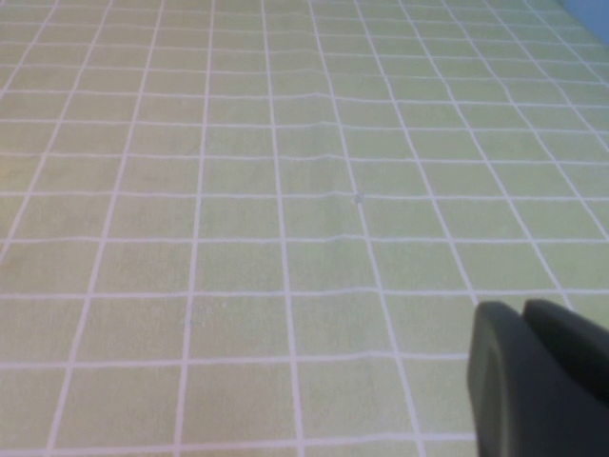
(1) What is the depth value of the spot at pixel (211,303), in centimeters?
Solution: approx. 32.9 centimeters
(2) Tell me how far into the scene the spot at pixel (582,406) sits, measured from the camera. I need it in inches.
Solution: approx. 2.8 inches
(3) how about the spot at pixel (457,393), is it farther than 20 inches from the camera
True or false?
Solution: false
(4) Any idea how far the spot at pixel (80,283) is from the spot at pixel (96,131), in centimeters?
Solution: approx. 16.6 centimeters
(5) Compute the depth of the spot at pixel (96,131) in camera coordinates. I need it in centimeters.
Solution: approx. 45.5 centimeters
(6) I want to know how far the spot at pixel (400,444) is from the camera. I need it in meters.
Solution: approx. 0.267 meters
